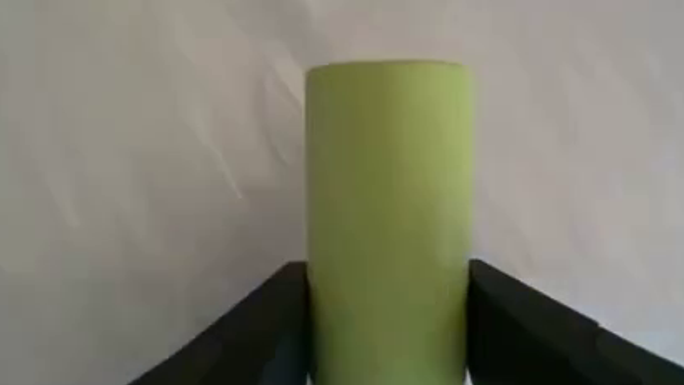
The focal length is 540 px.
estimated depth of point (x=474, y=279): 96 millimeters.
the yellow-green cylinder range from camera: 88 millimeters.
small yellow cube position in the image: No small yellow cube visible.
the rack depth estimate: Can't see any rack.
